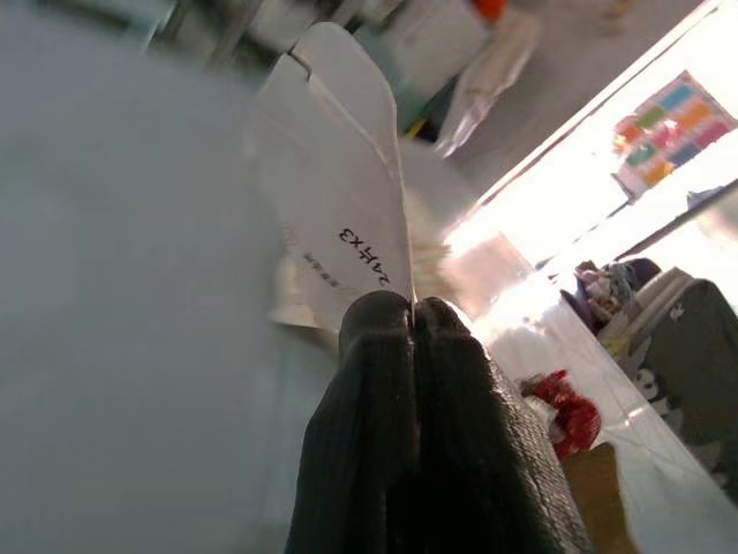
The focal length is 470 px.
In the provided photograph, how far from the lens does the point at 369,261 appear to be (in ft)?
0.449

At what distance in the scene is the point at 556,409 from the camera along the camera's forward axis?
285mm

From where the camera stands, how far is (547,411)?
0.911 ft

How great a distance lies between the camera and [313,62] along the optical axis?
0.427 feet

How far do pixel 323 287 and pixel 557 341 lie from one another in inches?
17.34

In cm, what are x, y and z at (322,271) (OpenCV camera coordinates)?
(-1.6, -0.1, 15.3)

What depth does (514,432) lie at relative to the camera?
61 mm

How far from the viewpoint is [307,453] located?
64 mm

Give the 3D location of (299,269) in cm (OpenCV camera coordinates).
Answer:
(-2.5, -0.2, 15.9)

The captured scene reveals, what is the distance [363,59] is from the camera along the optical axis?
0.418ft

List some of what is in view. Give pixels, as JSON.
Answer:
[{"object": "white card strip", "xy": [340, 173]}]

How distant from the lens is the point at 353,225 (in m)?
0.136
